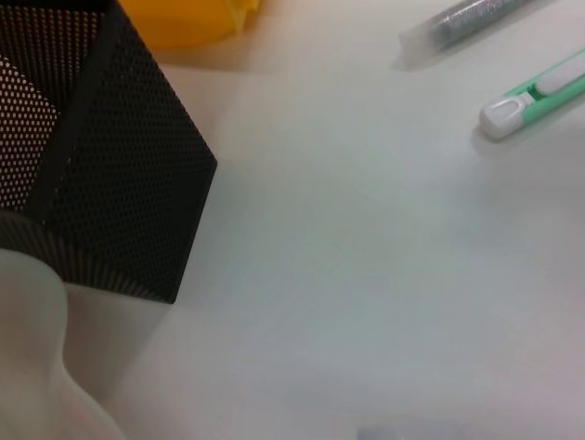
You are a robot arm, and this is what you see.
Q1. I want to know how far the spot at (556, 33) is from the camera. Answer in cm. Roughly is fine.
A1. 26 cm.

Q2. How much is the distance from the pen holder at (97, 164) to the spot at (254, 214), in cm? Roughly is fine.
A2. 10 cm.

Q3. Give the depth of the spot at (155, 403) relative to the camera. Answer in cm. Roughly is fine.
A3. 23 cm.

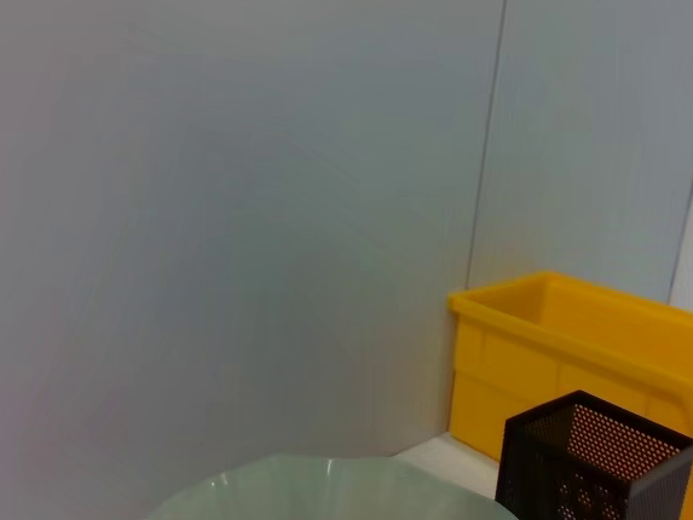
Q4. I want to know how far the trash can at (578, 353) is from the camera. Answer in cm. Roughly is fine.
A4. 48 cm.

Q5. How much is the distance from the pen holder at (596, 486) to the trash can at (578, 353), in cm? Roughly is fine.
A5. 15 cm.

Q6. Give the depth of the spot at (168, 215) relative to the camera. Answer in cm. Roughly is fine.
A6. 36 cm.

